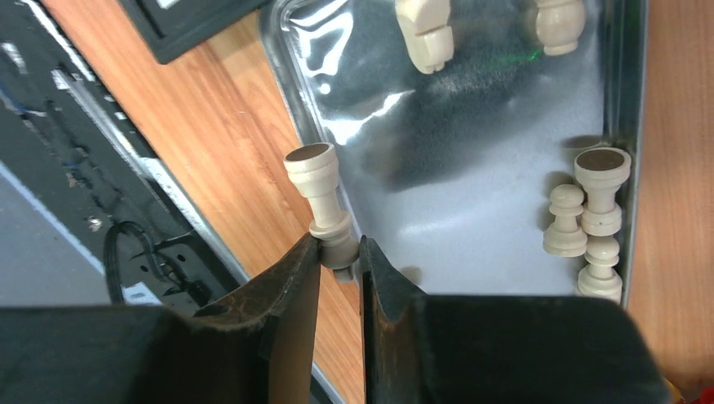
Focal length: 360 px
Where along the depth axis is the point at (631, 39), counting from the camera?
11.0cm

Camera distance of the point at (310, 294)?
13.0cm

How far back from the lens is the point at (97, 71)?
17.8cm

